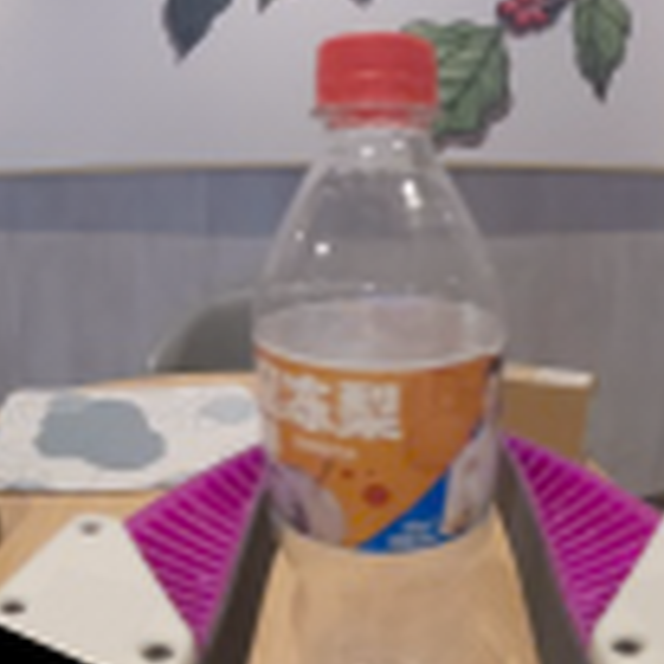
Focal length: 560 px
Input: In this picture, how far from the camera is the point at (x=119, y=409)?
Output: About 0.53 m.
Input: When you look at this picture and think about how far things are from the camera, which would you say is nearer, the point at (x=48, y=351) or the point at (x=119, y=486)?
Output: The point at (x=119, y=486).
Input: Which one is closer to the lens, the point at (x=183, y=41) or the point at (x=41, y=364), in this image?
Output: The point at (x=183, y=41).
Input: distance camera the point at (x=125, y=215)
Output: About 1.36 m.
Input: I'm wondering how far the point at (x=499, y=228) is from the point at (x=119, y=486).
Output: About 1.14 m.
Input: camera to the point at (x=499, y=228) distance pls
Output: About 1.31 m.
